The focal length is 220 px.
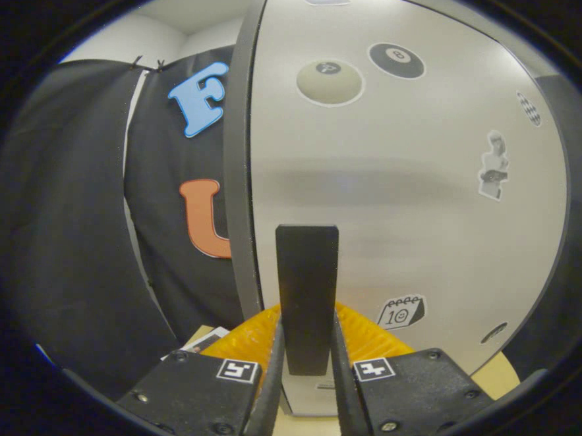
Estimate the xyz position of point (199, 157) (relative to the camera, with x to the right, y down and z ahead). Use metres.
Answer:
(-0.333, -0.253, 0.708)

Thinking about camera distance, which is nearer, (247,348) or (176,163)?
(247,348)

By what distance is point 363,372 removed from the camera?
0.175ft

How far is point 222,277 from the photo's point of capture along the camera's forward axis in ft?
2.332

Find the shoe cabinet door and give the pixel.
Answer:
(407, 199)

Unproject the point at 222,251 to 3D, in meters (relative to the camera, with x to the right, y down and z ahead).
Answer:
(-0.235, 0.131, 0.705)

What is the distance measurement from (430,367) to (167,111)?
41.88 inches

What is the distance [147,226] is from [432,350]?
3.051ft

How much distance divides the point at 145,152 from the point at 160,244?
0.444 m

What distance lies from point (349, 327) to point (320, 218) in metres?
0.079

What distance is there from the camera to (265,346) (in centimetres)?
8.3

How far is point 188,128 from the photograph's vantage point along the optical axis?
2.325 feet

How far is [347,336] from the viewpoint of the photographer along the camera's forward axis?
9.1 centimetres

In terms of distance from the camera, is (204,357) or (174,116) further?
(174,116)

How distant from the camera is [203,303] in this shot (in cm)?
70.1

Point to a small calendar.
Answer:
(402,311)

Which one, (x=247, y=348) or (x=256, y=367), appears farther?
(x=247, y=348)

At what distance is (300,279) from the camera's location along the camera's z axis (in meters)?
0.106

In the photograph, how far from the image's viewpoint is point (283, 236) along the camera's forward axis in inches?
4.07
